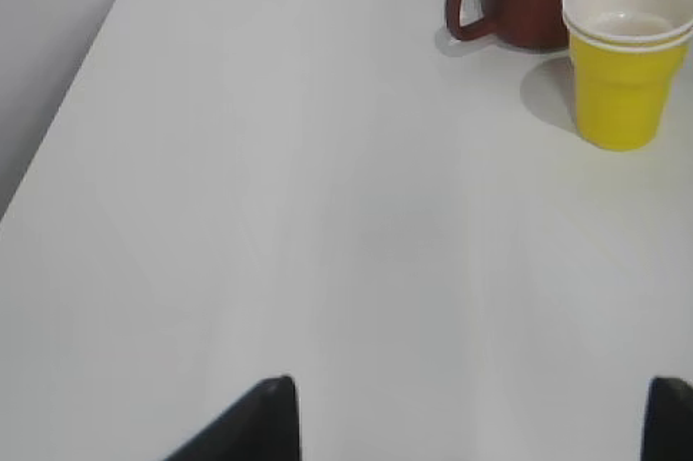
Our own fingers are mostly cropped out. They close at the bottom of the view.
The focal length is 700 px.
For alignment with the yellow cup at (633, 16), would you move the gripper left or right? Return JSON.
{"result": "right"}
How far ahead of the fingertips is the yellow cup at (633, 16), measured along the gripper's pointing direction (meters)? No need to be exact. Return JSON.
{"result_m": 0.32}
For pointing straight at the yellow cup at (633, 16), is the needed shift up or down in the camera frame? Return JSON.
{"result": "up"}
